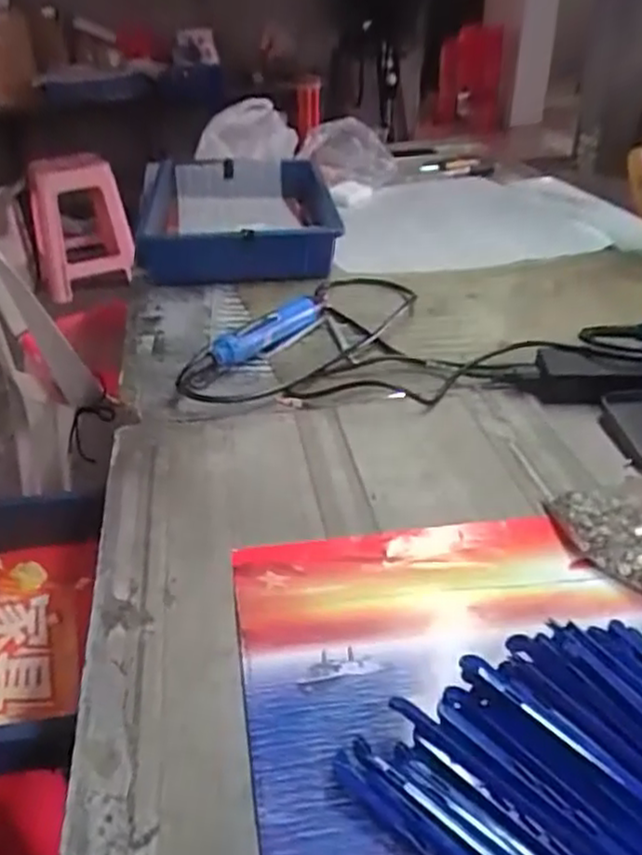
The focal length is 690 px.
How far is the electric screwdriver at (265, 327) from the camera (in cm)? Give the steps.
Edge pixels: (213, 360), (320, 308)
Actual span across the view ≈ 13.9 cm
Span in pixels = sqrt((320 - 213)^2 + (360 - 308)^2) = 119 px
Distance from the camera = focal length * actual span / span in pixels = 690 * 13.9 / 119 = 80.6 cm
